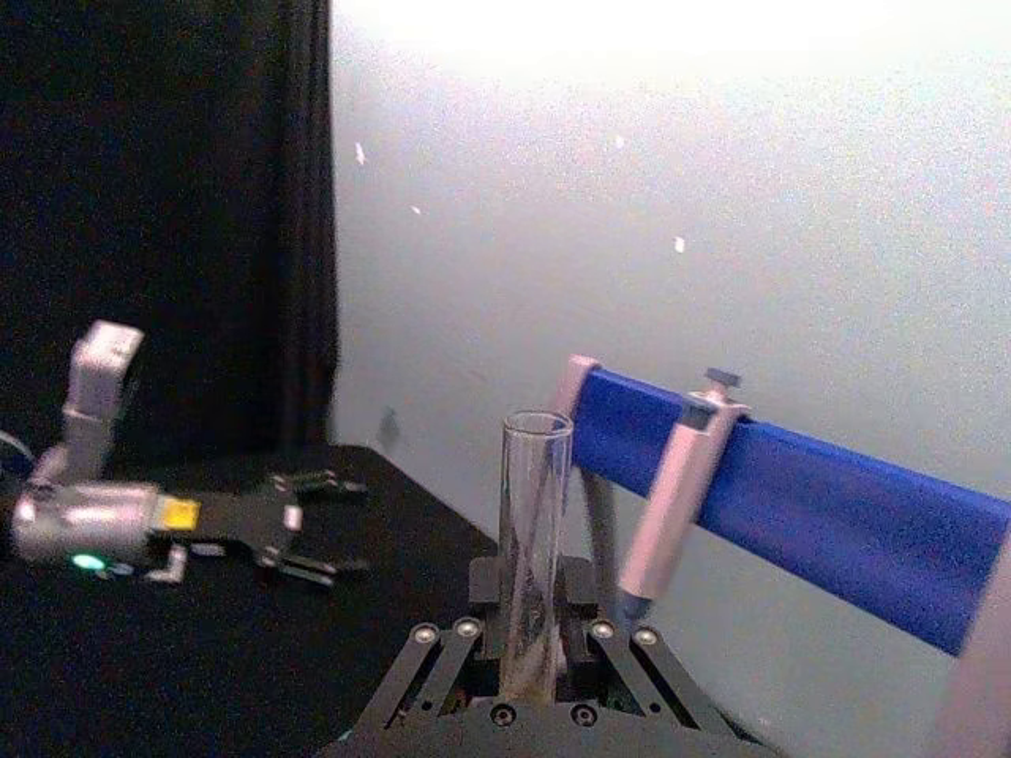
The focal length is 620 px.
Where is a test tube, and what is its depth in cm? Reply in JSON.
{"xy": [531, 646], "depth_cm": 14.3}
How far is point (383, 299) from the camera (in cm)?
94.3
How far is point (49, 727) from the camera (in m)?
0.43
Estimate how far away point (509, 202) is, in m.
0.68
